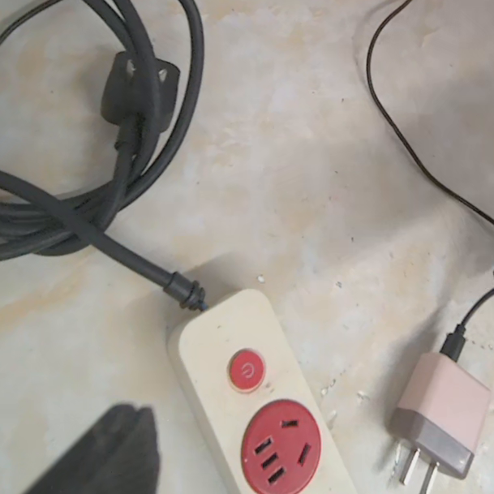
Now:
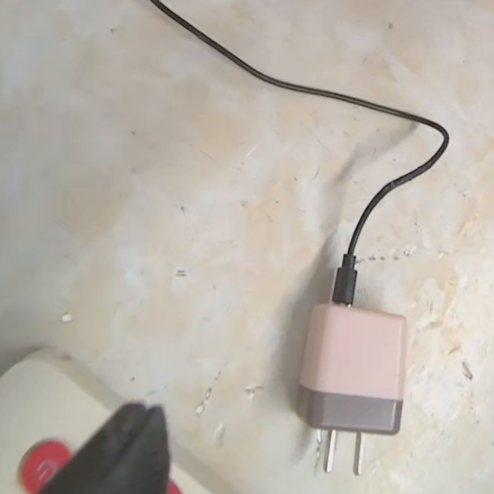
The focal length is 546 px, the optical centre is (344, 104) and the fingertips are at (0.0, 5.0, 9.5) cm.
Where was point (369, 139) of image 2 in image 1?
[484, 249]
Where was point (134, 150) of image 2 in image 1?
[333, 184]
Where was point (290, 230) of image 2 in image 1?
[416, 289]
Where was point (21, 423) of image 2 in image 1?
[239, 330]
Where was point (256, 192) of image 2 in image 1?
[401, 251]
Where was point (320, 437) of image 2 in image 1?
[398, 458]
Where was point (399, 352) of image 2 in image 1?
[481, 415]
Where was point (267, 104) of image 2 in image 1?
[424, 192]
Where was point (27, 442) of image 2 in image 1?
[239, 345]
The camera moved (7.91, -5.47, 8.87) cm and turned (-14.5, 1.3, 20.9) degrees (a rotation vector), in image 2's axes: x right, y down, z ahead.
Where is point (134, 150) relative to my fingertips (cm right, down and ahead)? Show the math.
Match in image 1: (333, 184)
Lens distortion: small
With the camera's turn undone = (333, 184) rotated by (14.5, -1.3, -20.9) degrees = (325, 49)
Shift in x = 325 - 134 = 191 px
Pixels from centre = 325 - 344 = -19 px
Depth = (focal length * move right - pixels from centre * move ahead) / shift = (546 * 7.91 - (-19) * 8.87) / 191 = (4318.86 - (-168.53)) / 191 = 4487.39 / 191 = 23.5 cm
Right of the camera ≈ -9.1 cm
Down from the camera ≈ 1.8 cm
From the fingertips = (right, down, depth) - fingertips = (-9.1, 1.8, 23.5) - (0.0, 5.0, 9.5) = (-9.1, -3.2, 14.0) cm
Is that point where the fingertips would close? no
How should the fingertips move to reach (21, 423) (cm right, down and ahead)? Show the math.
Match in image 1: (239, 330)
Lens distortion: small
With the camera's turn undone = (239, 330) rotated by (14.5, -1.3, -20.9) degrees = (292, 206)
Shift in x = 292 - 21 = 271 px
Pixels from centre = 292 - 344 = -52 px
Depth = (focal length * move right - pixels from centre * move ahead) / shift = (546 * 7.91 - (-52) * 8.87) / 271 = (4318.86 - (-461.24)) / 271 = 4780.1 / 271 = 17.6 cm
Right of the camera ≈ -10.5 cm
Down from the camera ≈ 9.6 cm
From the fingertips = (right, down, depth) - fingertips = (-10.5, 9.6, 17.6) - (0.0, 5.0, 9.5) = (-10.5, 4.6, 8.1) cm
Is that point where the fingertips would close? no
